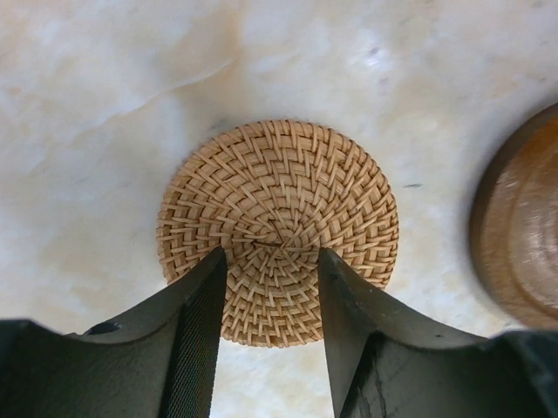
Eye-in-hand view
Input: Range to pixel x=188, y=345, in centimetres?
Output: 7.7 cm
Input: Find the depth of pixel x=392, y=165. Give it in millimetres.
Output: 156 mm
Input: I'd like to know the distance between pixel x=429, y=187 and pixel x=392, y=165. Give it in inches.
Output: 0.8 in
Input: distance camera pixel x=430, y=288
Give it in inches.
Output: 6.7 in
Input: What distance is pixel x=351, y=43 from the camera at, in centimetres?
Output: 14.4 cm
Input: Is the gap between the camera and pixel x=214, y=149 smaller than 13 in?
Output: Yes
